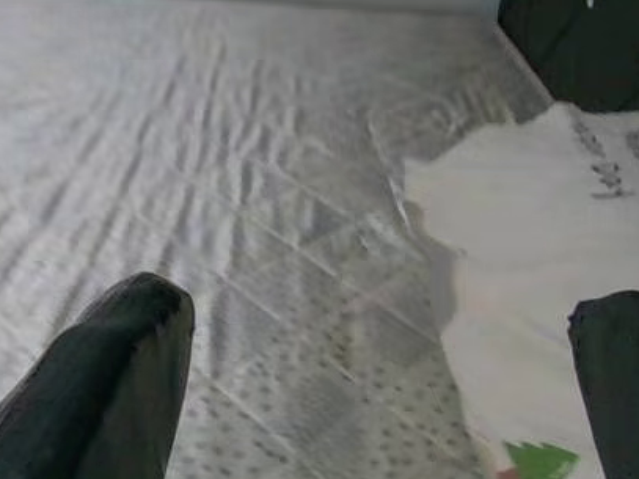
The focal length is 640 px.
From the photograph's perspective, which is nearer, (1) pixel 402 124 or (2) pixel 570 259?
(2) pixel 570 259

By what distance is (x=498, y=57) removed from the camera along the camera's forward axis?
1225mm

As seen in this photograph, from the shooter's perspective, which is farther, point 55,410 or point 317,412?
point 317,412

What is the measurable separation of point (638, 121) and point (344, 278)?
33.7cm

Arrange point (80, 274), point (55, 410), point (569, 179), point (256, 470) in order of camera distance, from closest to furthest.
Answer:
1. point (55, 410)
2. point (256, 470)
3. point (569, 179)
4. point (80, 274)

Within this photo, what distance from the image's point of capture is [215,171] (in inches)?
32.28

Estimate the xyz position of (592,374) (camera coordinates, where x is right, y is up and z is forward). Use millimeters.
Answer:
(43, -21, 99)

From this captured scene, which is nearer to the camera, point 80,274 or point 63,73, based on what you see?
point 80,274

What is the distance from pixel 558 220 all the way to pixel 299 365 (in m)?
0.253

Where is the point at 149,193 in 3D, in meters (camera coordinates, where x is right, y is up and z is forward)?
(-0.202, 0.053, 0.768)

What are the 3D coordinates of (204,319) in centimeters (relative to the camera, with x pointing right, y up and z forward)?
(-10.9, -7.6, 60.3)

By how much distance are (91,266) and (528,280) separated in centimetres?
42.5

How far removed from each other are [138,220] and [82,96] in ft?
1.117

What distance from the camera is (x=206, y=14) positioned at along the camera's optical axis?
1295mm

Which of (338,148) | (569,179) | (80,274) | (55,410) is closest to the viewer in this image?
(55,410)

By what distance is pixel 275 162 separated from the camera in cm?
85.1

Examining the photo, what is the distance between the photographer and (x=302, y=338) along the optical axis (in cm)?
59.5

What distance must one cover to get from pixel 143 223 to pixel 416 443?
0.391 metres

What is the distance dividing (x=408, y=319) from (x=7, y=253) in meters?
0.416

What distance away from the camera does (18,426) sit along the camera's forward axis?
0.203ft

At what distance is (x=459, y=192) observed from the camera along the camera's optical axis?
2.108 feet

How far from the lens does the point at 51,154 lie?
32.46 inches

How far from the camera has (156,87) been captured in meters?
1.008
